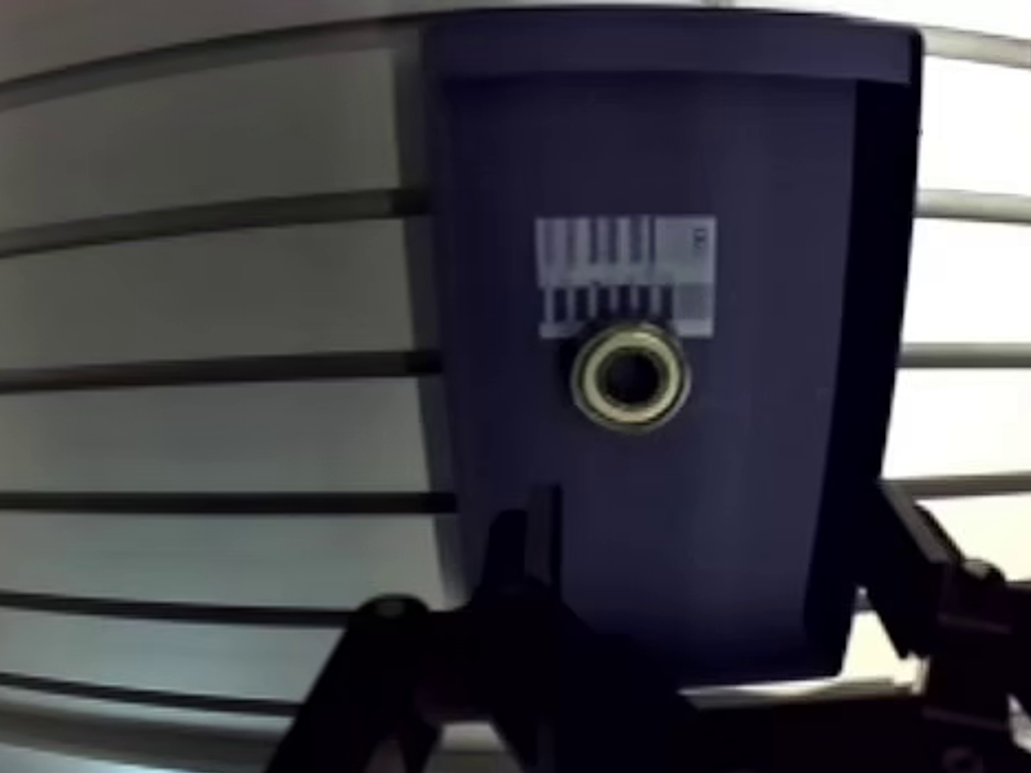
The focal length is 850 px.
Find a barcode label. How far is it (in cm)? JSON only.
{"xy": [628, 269], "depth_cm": 23.6}
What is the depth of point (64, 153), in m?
0.222
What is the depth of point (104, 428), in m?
0.264
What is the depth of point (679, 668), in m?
0.291
